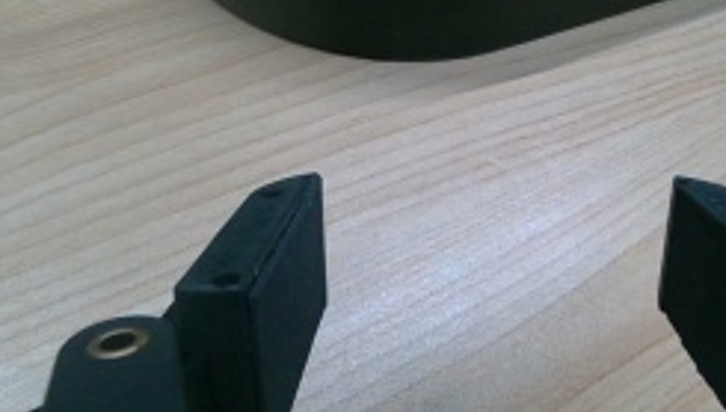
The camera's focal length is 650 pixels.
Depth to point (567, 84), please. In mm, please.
199 mm
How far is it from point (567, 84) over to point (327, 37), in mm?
77 mm
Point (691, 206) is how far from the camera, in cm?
8.8 cm
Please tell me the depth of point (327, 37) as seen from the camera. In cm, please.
19.4 cm
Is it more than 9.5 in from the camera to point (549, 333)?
no
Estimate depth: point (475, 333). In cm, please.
14.4 cm
